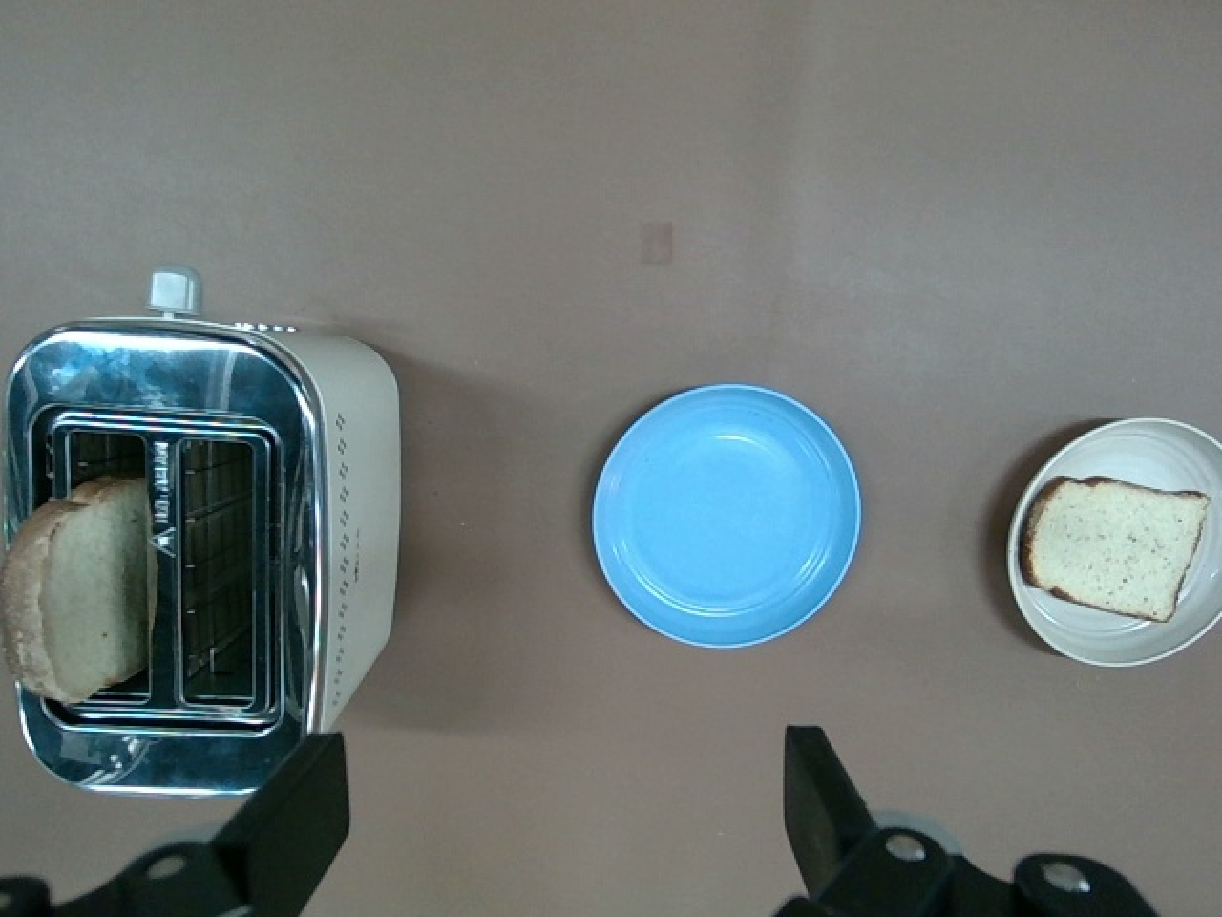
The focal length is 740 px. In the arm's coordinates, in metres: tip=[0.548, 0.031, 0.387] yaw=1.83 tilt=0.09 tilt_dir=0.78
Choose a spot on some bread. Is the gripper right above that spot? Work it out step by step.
Bread: pixel (79, 593)
Going straight down, the gripper lands at: (579, 462)
Gap right in the picture ≈ -0.236 m
Gap up in the picture ≈ -0.022 m
Picture right, in the arm's axes = (cos(yaw), sin(yaw)) = (cos(1.83), sin(1.83)) = (-0.256, 0.967)
Picture up, in the arm's axes = (-sin(yaw), cos(yaw)) = (-0.967, -0.256)
Move = gap right · picture right + gap up · picture up = -0.236 · (-0.256, 0.967) + (-0.022) · (-0.967, -0.256) = (0.082, -0.223) m
Target = tip + move = (0.548, 0.031) + (0.082, -0.223) = (0.630, -0.192) m
Distance to move = √(0.082² + (-0.223)²) = 0.238 m
Lined up (within 0.02 m)? 0.238 ≥ 0.02, so no
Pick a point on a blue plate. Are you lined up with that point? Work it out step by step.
Blue plate: pixel (728, 497)
Going straight down, the gripper lands at: (579, 462)
Gap right in the picture ≈ 0.112 m
Gap up in the picture ≈ -0.028 m
Picture right, in the arm's axes = (cos(yaw), sin(yaw)) = (cos(1.83), sin(1.83)) = (-0.256, 0.967)
Picture up, in the arm's axes = (-sin(yaw), cos(yaw)) = (-0.967, -0.256)
Move = gap right · picture right + gap up · picture up = 0.112 · (-0.256, 0.967) + (-0.028) · (-0.967, -0.256) = (-0.002, 0.115) m
Target = tip + move = (0.548, 0.031) + (-0.002, 0.115) = (0.546, 0.146) m
Distance to move = √((-0.002)² + 0.115²) = 0.115 m
Lined up (within 0.02 m)? 0.115 ≥ 0.02, so no
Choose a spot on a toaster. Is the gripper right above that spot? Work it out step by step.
Toaster: pixel (256, 428)
Going straight down, the gripper lands at: (579, 462)
Gap right in the picture ≈ -0.154 m
Gap up in the picture ≈ 0.051 m
Picture right, in the arm's axes = (cos(yaw), sin(yaw)) = (cos(1.83), sin(1.83)) = (-0.256, 0.967)
Picture up, in the arm's axes = (-sin(yaw), cos(yaw)) = (-0.967, -0.256)
Move = gap right · picture right + gap up · picture up = -0.154 · (-0.256, 0.967) + 0.051 · (-0.967, -0.256) = (-0.010, -0.162) m
Target = tip + move = (0.548, 0.031) + (-0.010, -0.162) = (0.538, -0.131) m
Distance to move = √((-0.010)² + (-0.162)²) = 0.162 m
Lined up (within 0.02 m)? 0.162 ≥ 0.02, so no
